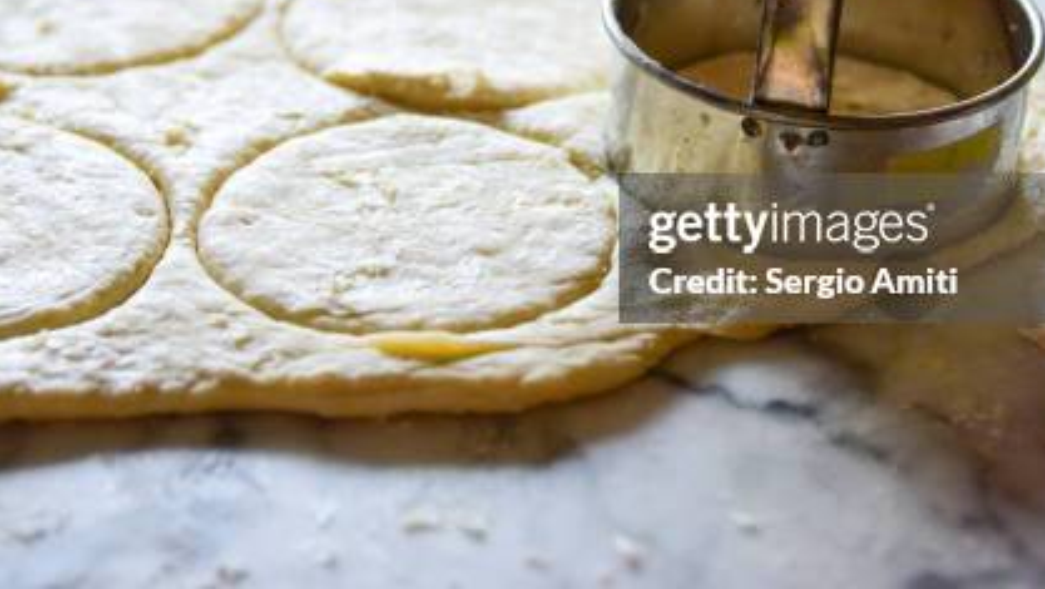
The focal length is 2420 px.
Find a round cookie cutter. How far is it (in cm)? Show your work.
Pixel: (805, 41)
Edges: (605, 16), (1026, 81)
Span in pixels = √((1026 − 605)² + (81 − 16)²) = 426 px
Actual span ≈ 7.9 cm
Distance from the camera = focal length × actual span ÷ span in pixels = 2420 × 7.9 ÷ 426 = 44.9 cm
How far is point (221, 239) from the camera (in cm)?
44.9
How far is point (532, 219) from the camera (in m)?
0.46
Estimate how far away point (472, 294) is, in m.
0.44
